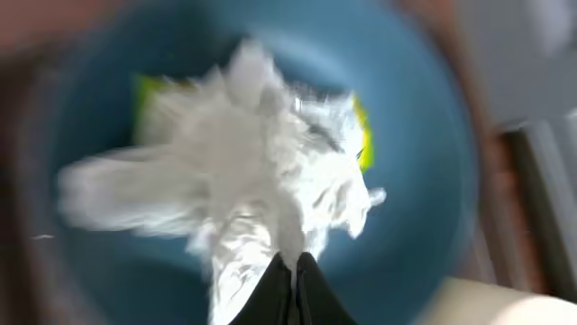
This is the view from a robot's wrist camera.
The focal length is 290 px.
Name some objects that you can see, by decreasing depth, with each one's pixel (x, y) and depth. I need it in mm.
yellow snack wrapper: [365, 157]; 179 mm
blue bin: [425, 161]; 176 mm

